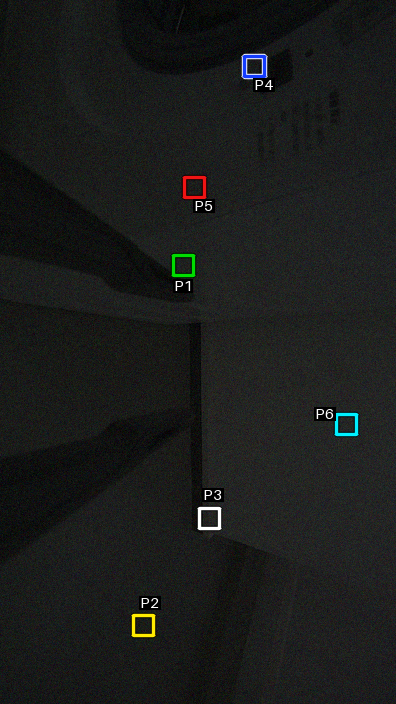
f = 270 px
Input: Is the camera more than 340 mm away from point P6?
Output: yep
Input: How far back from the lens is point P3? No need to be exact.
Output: 866 mm
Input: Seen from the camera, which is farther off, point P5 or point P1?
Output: point P1
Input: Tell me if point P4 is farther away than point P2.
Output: nope
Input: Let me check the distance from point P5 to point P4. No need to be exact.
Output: 100 mm
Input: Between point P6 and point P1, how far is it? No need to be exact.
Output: 628 mm
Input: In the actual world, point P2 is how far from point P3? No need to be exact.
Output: 323 mm
